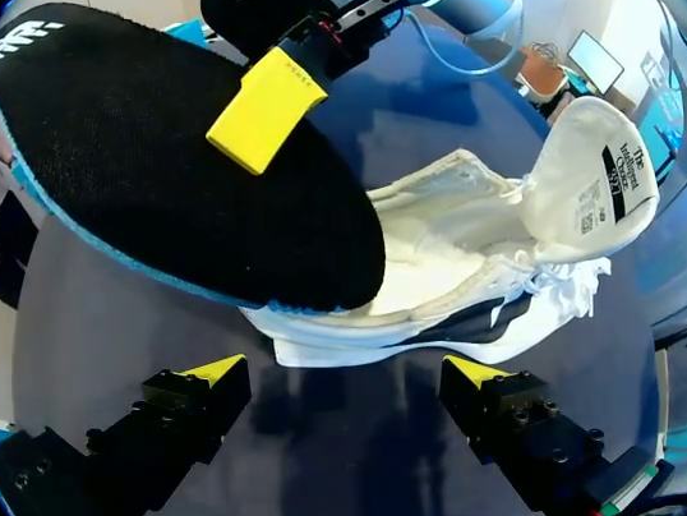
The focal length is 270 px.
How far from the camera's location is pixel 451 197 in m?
0.13

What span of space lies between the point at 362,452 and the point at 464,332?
11.0cm

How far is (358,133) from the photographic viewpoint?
0.30m

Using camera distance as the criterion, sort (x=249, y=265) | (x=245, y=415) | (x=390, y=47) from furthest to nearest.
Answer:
(x=390, y=47)
(x=245, y=415)
(x=249, y=265)

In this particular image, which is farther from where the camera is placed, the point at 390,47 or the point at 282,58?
the point at 390,47

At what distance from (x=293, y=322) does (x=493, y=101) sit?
478 millimetres

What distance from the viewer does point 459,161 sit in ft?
0.36

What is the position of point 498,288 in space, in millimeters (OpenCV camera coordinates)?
(65, 13, 99)

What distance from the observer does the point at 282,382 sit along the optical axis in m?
0.18

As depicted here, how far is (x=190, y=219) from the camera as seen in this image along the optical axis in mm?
53

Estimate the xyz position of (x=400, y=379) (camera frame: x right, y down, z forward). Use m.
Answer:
(0.040, 0.087, 0.177)

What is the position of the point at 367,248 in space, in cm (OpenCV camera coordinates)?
(0.9, -0.4, 10.5)

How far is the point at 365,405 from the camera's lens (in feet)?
0.56

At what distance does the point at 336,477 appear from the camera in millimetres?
143

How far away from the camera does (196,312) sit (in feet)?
0.66

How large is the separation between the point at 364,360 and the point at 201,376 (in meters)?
0.12

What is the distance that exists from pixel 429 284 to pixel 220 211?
0.15m

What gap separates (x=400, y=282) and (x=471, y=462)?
15.3 centimetres

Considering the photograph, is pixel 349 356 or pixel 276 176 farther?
pixel 349 356

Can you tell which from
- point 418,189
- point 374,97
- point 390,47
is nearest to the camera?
point 418,189

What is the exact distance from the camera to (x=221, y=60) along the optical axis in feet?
0.23

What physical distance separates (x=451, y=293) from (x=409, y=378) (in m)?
0.11
